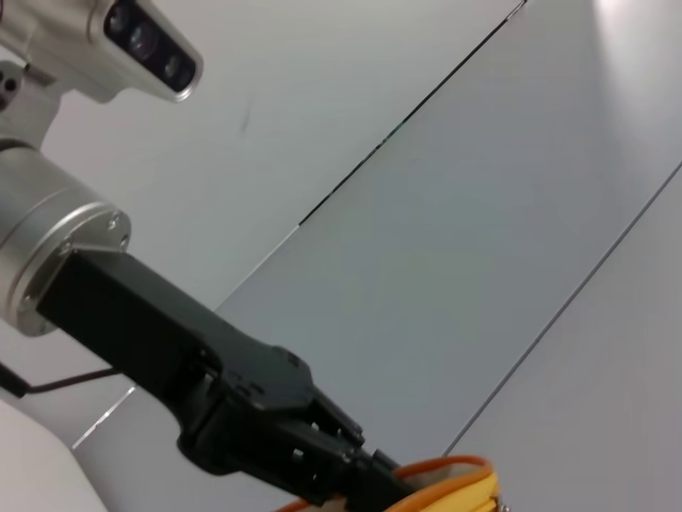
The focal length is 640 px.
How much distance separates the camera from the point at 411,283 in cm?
74.3

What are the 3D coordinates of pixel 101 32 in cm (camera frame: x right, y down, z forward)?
(-7.9, -7.2, 21.0)

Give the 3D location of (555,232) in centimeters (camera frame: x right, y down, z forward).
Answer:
(22.5, -2.8, 70.4)

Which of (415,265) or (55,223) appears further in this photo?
(415,265)

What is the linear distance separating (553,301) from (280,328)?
0.321m

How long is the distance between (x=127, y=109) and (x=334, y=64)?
276 mm

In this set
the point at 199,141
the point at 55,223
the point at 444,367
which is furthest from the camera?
the point at 199,141

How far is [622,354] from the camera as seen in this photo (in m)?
0.587

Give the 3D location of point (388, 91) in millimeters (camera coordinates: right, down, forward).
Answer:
(57, -235, 913)

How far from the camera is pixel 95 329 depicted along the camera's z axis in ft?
0.635

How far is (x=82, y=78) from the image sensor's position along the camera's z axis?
0.773 feet

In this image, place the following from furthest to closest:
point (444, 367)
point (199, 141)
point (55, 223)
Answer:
1. point (199, 141)
2. point (444, 367)
3. point (55, 223)

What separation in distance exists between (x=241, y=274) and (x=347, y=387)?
0.256 m

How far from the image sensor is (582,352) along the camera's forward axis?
605mm

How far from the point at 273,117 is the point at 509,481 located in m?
0.508

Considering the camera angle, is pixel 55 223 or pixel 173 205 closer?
pixel 55 223

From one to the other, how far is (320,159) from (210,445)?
0.731 m

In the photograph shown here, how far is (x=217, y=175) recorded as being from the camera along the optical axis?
2.618ft

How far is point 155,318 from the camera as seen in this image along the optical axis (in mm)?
191

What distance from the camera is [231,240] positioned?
0.841 m

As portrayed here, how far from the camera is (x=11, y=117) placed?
8.64 inches

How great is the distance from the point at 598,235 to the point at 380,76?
38.1cm
